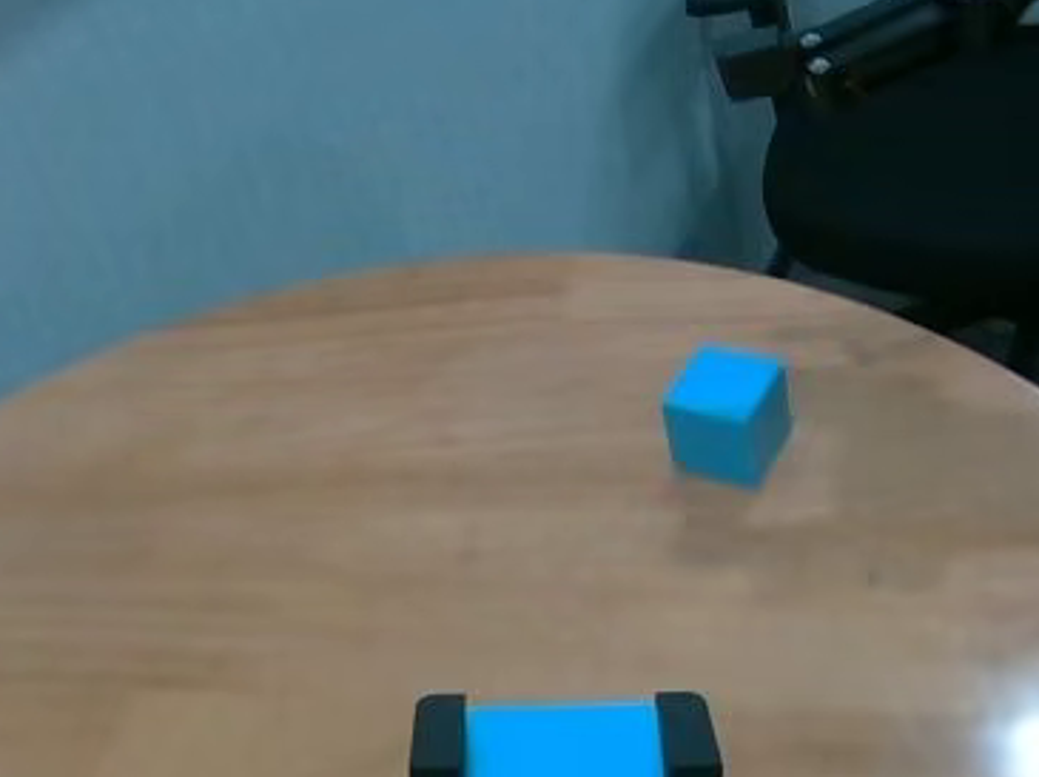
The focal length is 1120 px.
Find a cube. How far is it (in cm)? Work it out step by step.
Pixel: (727, 416)
Opposite edges: (712, 476), (742, 354)
Size in pixels = √((742 - 712)² + (476 - 354)²) = 126 px
Physical size ≈ 4.0 cm
Distance = focal length × physical size / size in pixels = 1120 × 4.0 / 126 = 35.6 cm
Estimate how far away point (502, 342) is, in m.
0.452
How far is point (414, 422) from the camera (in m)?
0.428
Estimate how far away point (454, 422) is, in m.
0.423
